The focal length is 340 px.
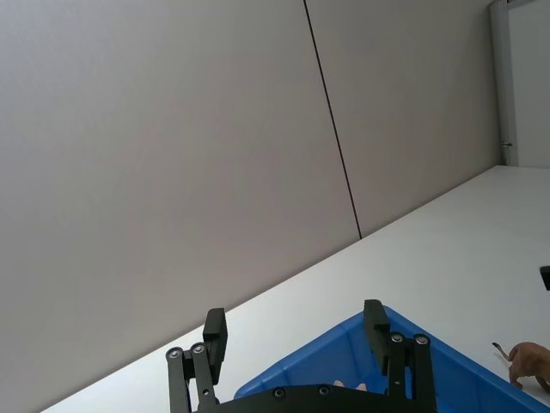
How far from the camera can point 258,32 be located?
0.50 metres

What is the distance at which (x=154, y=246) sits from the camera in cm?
47.8

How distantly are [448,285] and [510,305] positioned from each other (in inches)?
2.97

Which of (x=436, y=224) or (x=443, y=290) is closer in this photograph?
(x=443, y=290)

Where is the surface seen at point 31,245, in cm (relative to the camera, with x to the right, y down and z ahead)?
(-30.0, 5.4, 41.0)

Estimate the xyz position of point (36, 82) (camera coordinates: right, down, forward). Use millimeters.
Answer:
(-284, -141, 397)

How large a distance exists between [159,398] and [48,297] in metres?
0.19

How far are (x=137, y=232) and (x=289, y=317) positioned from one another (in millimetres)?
244

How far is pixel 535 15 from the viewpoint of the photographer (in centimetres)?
60.2

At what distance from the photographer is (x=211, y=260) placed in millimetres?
521

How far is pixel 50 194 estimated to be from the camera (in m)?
0.42

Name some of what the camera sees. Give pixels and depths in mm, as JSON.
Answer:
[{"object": "brown lion", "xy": [533, 358], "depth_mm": 283}, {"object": "blue box", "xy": [446, 361], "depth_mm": 279}]

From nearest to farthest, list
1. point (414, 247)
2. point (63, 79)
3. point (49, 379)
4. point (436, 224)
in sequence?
point (63, 79) < point (49, 379) < point (414, 247) < point (436, 224)

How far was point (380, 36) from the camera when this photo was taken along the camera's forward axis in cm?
58.8

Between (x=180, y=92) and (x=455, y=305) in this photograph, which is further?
(x=180, y=92)

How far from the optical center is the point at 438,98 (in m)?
0.67

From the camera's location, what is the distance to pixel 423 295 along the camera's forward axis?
0.45m

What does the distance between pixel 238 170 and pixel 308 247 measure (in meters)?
0.19
